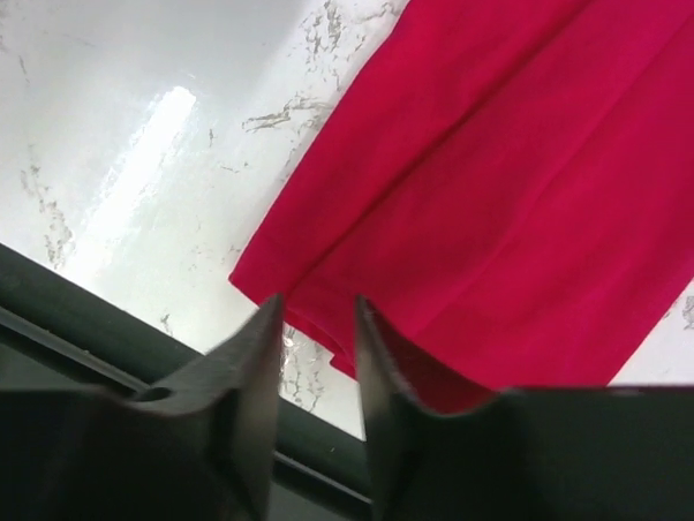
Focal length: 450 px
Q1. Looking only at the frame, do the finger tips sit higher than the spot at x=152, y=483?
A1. yes

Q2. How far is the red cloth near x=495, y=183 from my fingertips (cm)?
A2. 8.6

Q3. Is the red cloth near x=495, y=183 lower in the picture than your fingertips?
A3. no

